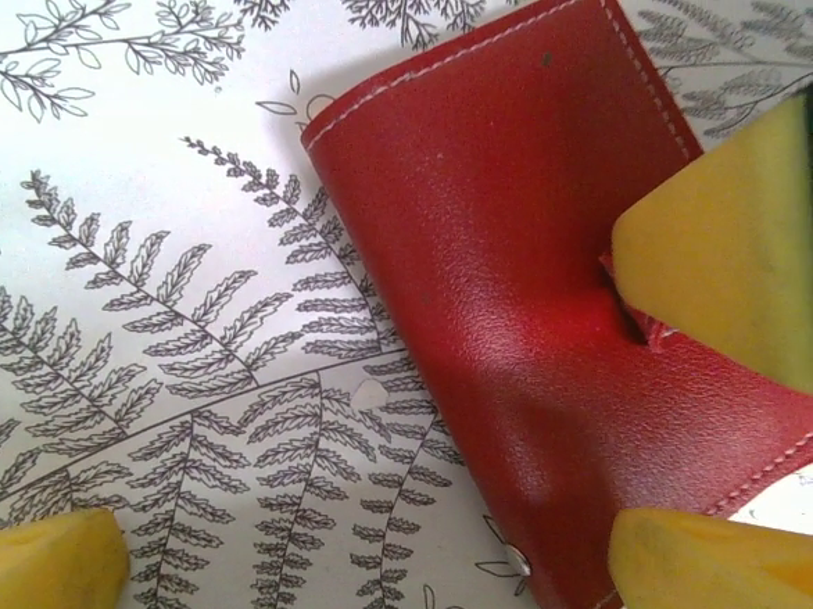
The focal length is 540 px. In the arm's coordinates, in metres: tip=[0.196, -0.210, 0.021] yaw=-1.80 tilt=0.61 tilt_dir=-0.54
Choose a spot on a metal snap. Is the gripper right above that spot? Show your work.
Metal snap: at (519, 559)
Spot straight below the gripper: (372, 518)
Gap right in the picture ≈ 0.025 m
Gap up in the picture ≈ -0.007 m
Picture right, in the arm's axes = (cos(yaw), sin(yaw)) = (cos(-1.80), sin(-1.80)) = (-0.227, -0.974)
Picture up, in the arm's axes = (-sin(yaw), cos(yaw)) = (0.974, -0.227)
Move = gap right · picture right + gap up · picture up = 0.025 · (-0.227, -0.974) + (-0.007) · (0.974, -0.227) = (-0.012, -0.023) m
Goal = tip + move = (0.196, -0.210) + (-0.012, -0.023) = (0.184, -0.233) m
Distance to move = √((-0.012)² + (-0.023)²) = 0.026 m
Lined up (within 0.02 m)? 0.026 ≥ 0.02, so no
